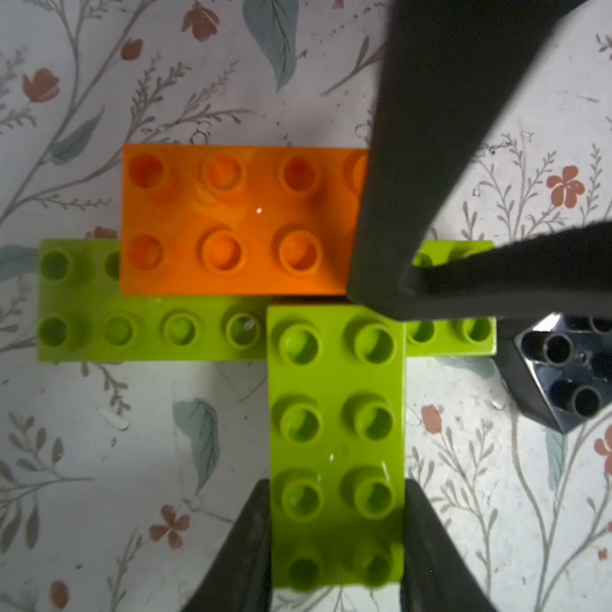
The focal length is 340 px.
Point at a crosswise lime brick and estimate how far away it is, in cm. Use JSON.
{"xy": [336, 414], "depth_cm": 7.7}
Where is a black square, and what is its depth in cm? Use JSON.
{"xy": [577, 364], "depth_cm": 9.8}
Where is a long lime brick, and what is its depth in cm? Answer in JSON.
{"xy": [152, 329], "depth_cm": 8.5}
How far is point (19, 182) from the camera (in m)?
0.105
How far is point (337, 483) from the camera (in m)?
0.077
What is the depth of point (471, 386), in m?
0.112
